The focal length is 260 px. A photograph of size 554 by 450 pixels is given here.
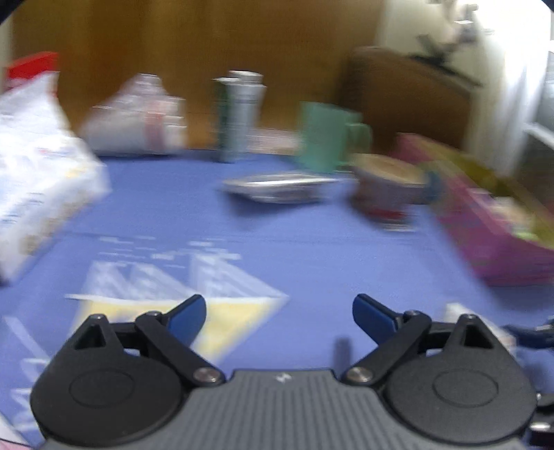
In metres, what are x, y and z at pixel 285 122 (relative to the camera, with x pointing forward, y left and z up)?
(0.426, -0.005, 0.205)

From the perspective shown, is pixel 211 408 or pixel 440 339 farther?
pixel 440 339

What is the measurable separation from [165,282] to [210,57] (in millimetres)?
366

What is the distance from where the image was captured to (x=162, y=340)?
72mm

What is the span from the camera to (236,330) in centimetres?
14.3

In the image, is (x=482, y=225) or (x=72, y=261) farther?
(x=482, y=225)

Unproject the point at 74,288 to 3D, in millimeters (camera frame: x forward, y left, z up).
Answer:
(133, 145, -35)

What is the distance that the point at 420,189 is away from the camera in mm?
258

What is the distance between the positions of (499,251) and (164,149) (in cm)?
42.5

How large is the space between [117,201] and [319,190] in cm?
21.6

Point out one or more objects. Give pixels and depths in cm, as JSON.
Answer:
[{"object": "round tub", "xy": [388, 185], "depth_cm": 25.1}, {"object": "green mug", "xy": [325, 136], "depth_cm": 34.7}, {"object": "blue tablecloth", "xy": [277, 221], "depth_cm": 23.9}]

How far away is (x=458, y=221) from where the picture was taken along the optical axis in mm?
258

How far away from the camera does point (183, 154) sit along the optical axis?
34.2 centimetres

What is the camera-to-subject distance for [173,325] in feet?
0.311

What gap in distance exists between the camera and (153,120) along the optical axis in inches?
11.26

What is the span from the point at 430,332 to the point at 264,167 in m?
0.306

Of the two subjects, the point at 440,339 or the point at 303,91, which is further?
the point at 303,91

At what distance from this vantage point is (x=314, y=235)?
0.229 m
